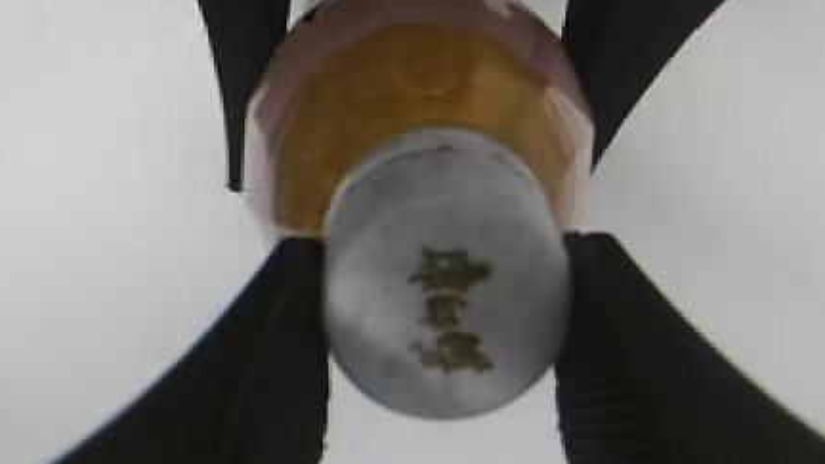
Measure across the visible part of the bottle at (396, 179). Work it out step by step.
True size ≈ 5.1 cm
Edge pixels: (248, 159), (579, 205)
Size in pixels = sqrt((579 - 248)^2 + (205 - 159)^2) = 334 px
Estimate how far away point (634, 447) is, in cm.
8.5
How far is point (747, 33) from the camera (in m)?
0.34
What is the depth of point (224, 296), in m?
0.32
